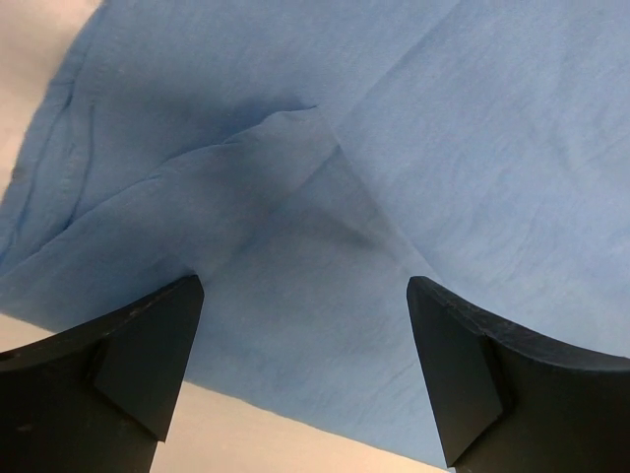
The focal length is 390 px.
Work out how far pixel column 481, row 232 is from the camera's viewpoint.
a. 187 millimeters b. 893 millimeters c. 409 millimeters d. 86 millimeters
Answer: a. 187 millimeters
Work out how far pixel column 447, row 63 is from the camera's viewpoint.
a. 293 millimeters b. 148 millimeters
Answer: b. 148 millimeters
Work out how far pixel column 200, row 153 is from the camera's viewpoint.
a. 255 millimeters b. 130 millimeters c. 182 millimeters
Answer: b. 130 millimeters
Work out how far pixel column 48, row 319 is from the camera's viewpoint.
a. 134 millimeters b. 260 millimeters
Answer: a. 134 millimeters
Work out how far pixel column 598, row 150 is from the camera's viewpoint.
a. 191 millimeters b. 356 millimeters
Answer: a. 191 millimeters
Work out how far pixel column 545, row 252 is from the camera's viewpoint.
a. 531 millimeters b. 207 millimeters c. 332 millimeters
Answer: b. 207 millimeters
